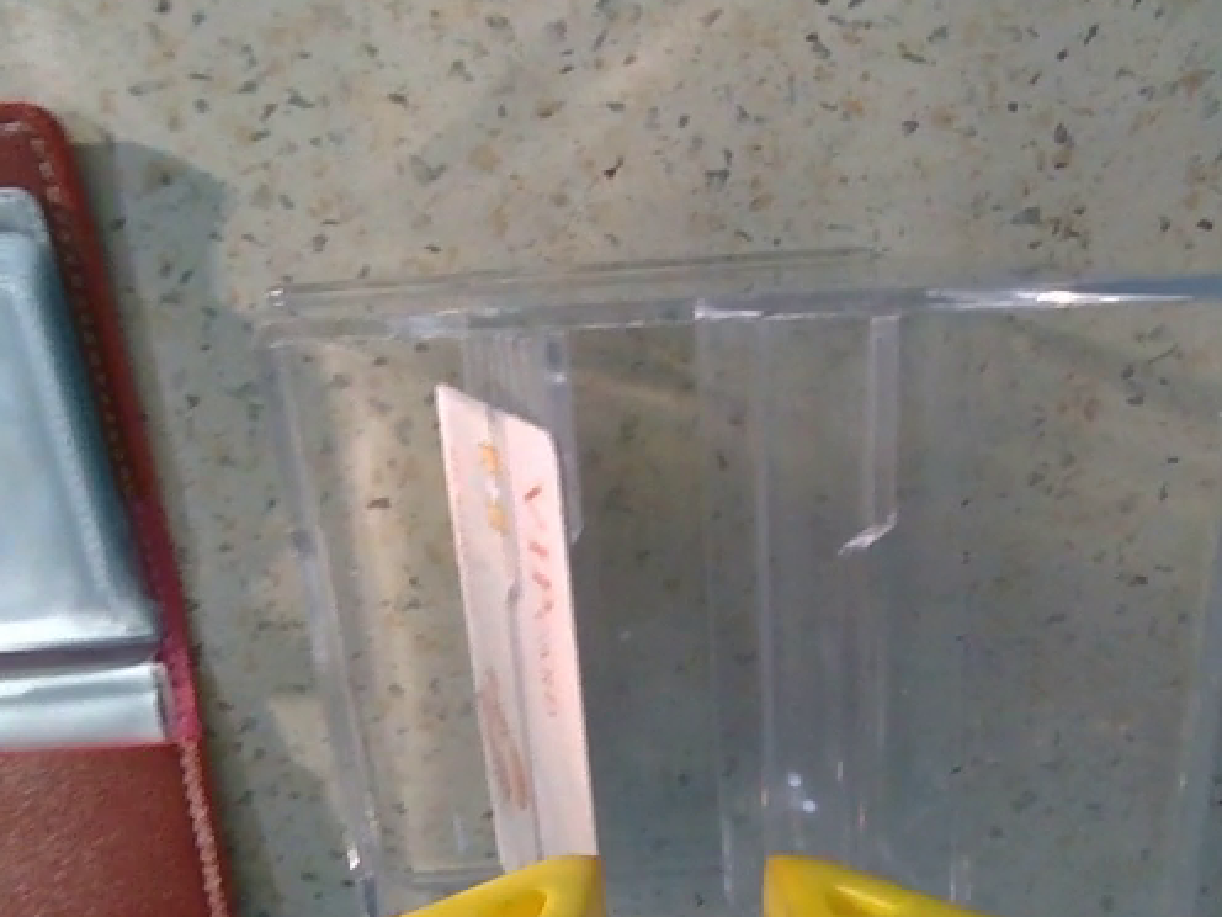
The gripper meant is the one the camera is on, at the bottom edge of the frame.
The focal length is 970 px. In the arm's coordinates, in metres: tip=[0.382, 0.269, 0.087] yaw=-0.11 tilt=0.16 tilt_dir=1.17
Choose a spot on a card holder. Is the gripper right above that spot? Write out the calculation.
Card holder: at (55, 905)
Where the gripper would land: (659, 619)
Offset right in the picture ≈ -0.110 m
Offset up in the picture ≈ -0.051 m
Picture right, in the arm's axes = (cos(yaw), sin(yaw)) = (cos(-0.11), sin(-0.11)) = (0.994, -0.110)
Picture up, in the arm's axes = (-sin(yaw), cos(yaw)) = (0.110, 0.994)
Move = offset right × picture right + offset up × picture up = -0.110 × (0.994, -0.110) + (-0.051) × (0.110, 0.994) = (-0.115, -0.039) m
Target = tip + move = (0.382, 0.269) + (-0.115, -0.039) = (0.267, 0.230) m
Distance to move = √((-0.115)² + (-0.039)²) = 0.121 m
Lined up (within 0.02 m)? 0.121 ≥ 0.02, so no
